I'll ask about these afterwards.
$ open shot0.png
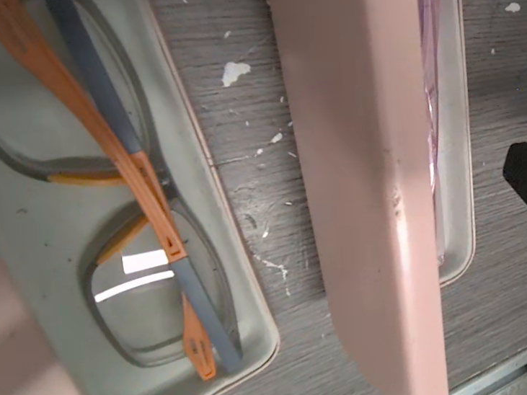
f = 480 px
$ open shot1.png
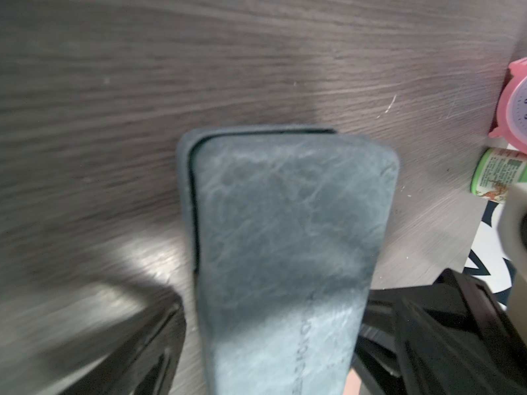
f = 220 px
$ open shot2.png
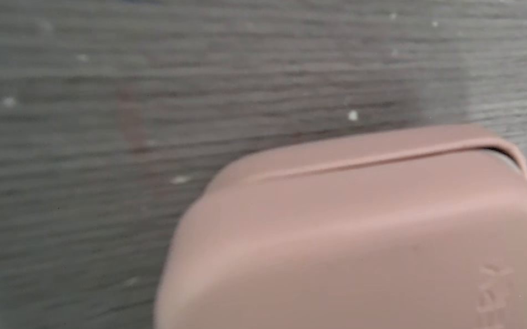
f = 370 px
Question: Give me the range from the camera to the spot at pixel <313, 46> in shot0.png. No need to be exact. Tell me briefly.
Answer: Around 15 cm.

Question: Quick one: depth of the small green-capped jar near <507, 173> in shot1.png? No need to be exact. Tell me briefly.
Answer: Roughly 23 cm.

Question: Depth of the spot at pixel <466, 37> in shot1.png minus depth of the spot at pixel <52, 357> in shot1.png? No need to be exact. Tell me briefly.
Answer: The spot at pixel <466, 37> in shot1.png sits 7 cm further back.

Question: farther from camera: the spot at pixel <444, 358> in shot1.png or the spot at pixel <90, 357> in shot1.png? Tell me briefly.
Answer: My answer is the spot at pixel <90, 357> in shot1.png.

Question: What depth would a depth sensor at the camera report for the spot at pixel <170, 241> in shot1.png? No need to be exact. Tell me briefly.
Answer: The camera is 9 cm from the spot at pixel <170, 241> in shot1.png.

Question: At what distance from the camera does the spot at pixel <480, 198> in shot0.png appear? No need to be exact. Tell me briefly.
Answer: The depth is 24 cm.

